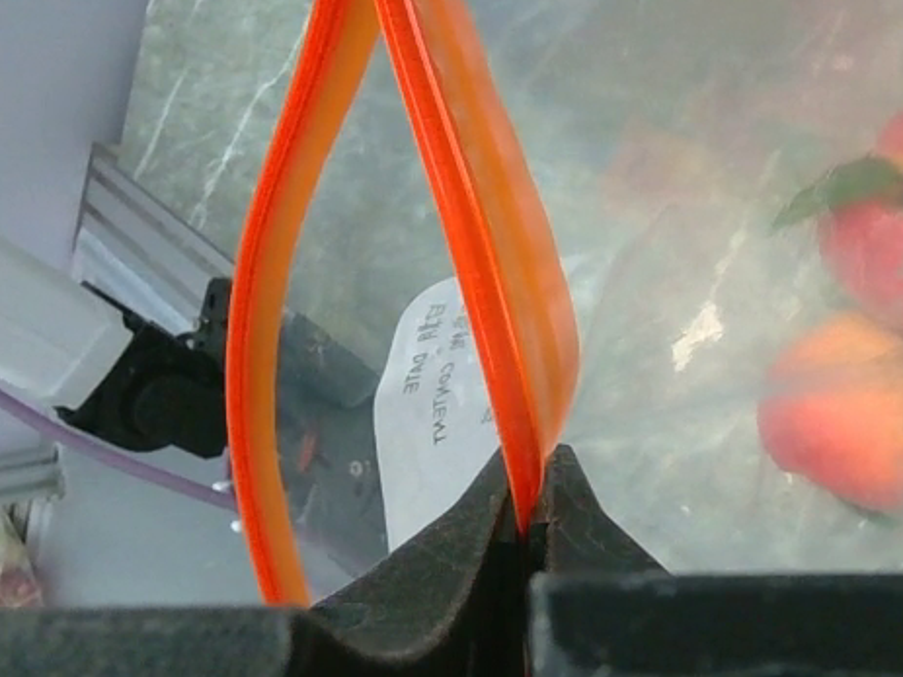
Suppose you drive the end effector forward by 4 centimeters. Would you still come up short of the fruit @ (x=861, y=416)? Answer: Yes.
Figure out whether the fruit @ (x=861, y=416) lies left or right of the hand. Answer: right
